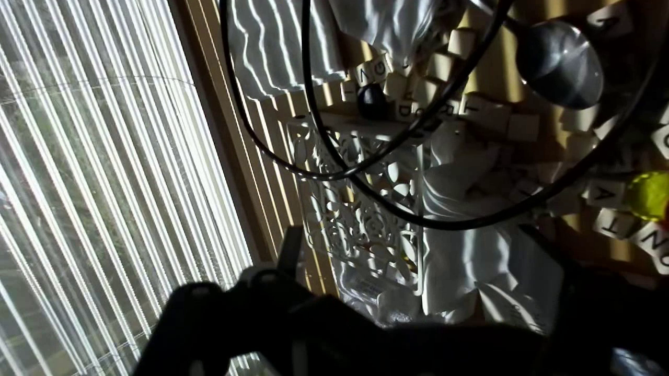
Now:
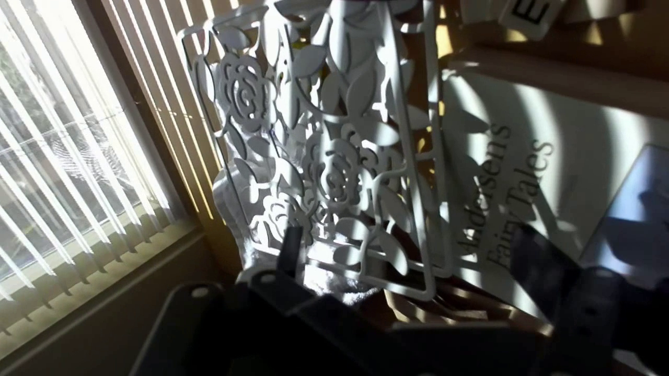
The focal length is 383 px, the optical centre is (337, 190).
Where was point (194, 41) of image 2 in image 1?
[323, 232]
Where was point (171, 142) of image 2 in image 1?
hidden
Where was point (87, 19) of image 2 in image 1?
[239, 214]
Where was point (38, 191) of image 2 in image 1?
hidden
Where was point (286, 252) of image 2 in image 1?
on the gripper
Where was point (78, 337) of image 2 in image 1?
out of view
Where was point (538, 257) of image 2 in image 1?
on the gripper
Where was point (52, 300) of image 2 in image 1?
out of view
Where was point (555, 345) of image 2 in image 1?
on the gripper
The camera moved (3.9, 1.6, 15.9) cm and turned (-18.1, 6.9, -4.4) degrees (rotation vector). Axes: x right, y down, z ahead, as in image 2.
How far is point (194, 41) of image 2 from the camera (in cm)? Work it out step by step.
Match in image 1: (323, 232)
Lens distortion: small
Without the rotation = (323, 232) rotated by (18.1, -6.9, 4.4) degrees = (277, 106)
Shift in x = 277 - 194 = 83 px
Pixels from centre = 277 - 337 = -60 px
Depth = (focal length × move right - pixels from centre × move ahead) / shift = (383 × 3.9 - (-60) × 15.9) / 83 = (1493.7 - (-954)) / 83 = 2447.7 / 83 = 29.5 cm
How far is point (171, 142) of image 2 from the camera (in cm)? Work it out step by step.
Match in image 1: hidden, so can't triangulate
Depth by eye ≈ 43.9 cm
